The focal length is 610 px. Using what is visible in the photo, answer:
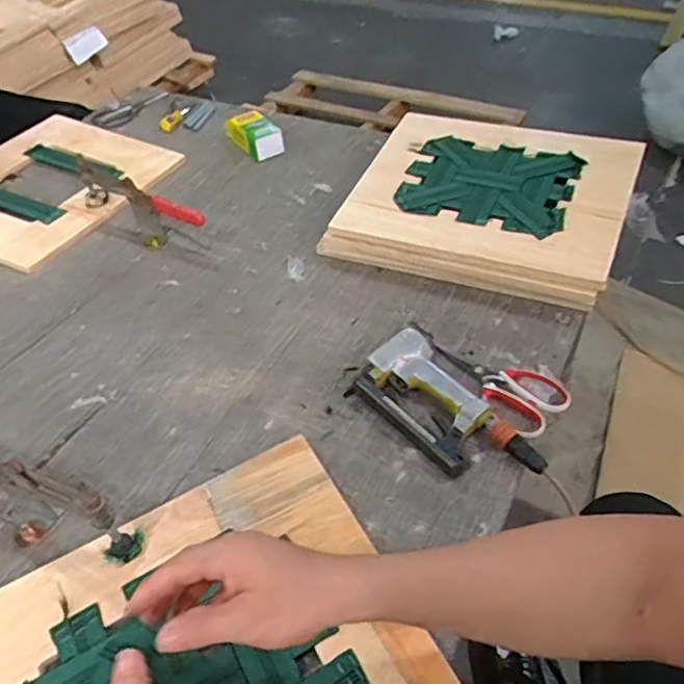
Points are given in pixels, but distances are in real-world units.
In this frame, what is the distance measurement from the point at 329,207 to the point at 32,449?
2.084 feet

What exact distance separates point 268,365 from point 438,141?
1.766ft

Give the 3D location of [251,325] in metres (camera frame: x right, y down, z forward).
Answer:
(-0.135, -0.024, 0.907)

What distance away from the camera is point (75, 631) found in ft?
1.967

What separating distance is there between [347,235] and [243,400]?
0.318 meters

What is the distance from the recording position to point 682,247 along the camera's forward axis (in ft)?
5.386

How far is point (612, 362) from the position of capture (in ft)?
4.819

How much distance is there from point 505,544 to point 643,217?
0.816 m

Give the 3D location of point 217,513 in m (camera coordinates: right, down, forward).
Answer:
(-0.139, 0.191, 0.679)

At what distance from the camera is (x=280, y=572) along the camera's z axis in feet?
1.372

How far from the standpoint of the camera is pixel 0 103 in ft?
4.997

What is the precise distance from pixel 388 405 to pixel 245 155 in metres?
0.717

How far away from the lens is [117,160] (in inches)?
50.51

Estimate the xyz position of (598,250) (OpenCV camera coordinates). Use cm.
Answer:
(37.2, -13.4, 88.5)

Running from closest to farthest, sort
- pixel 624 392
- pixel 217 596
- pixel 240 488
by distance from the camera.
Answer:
pixel 217 596
pixel 240 488
pixel 624 392

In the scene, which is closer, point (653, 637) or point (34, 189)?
point (653, 637)

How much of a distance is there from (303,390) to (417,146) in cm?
55.0

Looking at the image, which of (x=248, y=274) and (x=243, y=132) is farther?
(x=243, y=132)

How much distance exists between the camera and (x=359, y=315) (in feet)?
2.986

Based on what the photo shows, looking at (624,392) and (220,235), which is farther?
(624,392)

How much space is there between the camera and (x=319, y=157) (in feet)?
4.136

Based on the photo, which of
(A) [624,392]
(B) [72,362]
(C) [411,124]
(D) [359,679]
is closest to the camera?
(D) [359,679]

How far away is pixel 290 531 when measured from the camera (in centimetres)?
66.3
